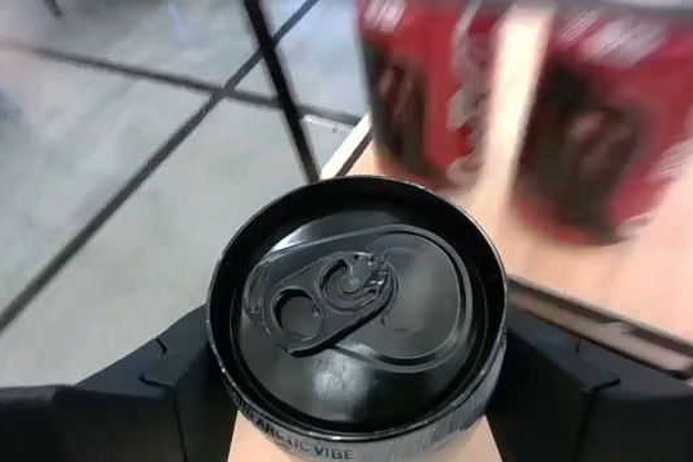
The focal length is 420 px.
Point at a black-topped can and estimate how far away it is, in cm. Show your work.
Position in the image: (356, 309)
Opposite edges: (208, 318), (503, 318)
Apparent size = 503 - 208 = 295 px
True size ~ 5.6 cm
Depth = focal length * true size / apparent size = 420 * 5.6 / 295 = 8.0 cm
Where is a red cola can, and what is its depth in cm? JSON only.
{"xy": [624, 108], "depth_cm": 13.6}
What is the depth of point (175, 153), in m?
1.76
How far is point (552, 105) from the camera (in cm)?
15.6
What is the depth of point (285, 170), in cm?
153.7
